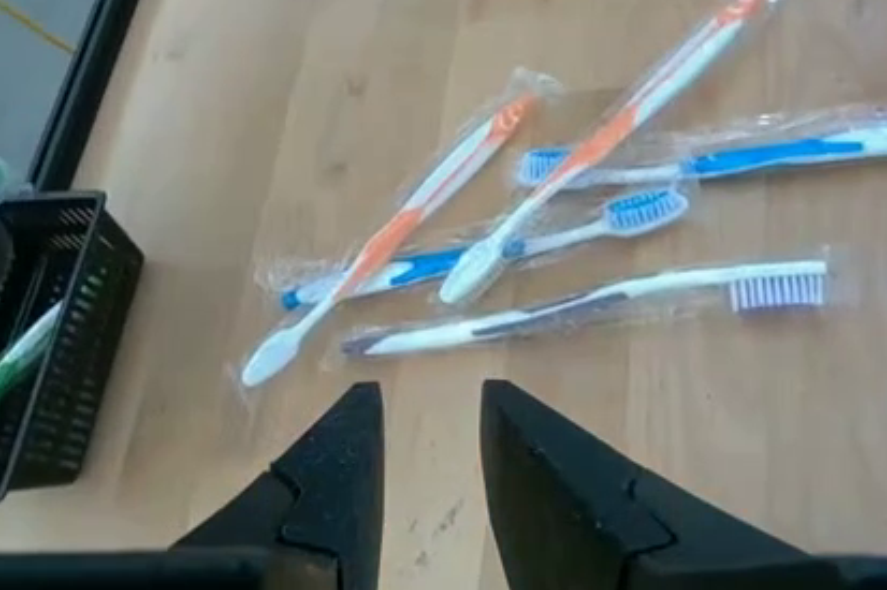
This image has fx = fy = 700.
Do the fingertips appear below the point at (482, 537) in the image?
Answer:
no
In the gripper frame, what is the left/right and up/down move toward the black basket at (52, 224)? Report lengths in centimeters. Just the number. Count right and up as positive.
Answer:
-18.5, -4.6
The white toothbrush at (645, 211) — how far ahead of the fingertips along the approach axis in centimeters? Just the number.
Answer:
17.2
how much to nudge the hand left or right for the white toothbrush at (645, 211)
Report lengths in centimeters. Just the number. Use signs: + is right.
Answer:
+10.1
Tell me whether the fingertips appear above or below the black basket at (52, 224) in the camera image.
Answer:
below
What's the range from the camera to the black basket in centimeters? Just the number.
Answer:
38.8
